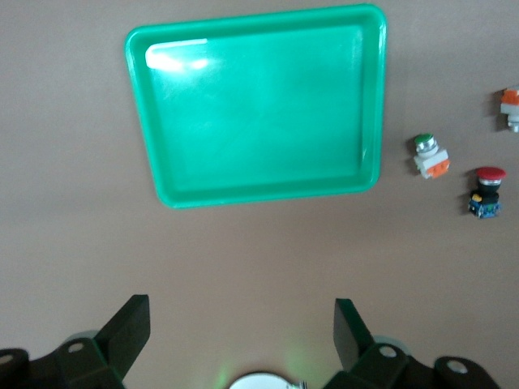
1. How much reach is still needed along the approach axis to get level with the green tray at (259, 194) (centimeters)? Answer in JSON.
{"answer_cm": 32.7}
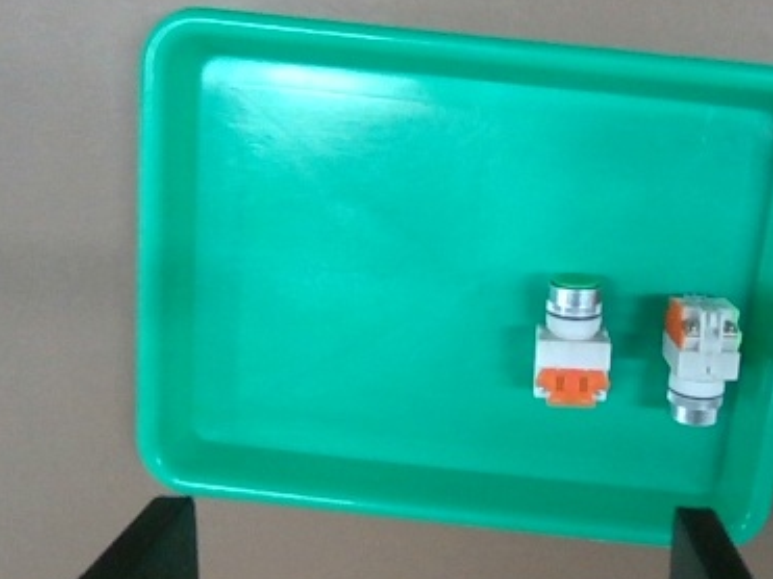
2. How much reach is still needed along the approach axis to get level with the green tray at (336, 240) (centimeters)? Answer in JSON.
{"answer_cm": 26.5}
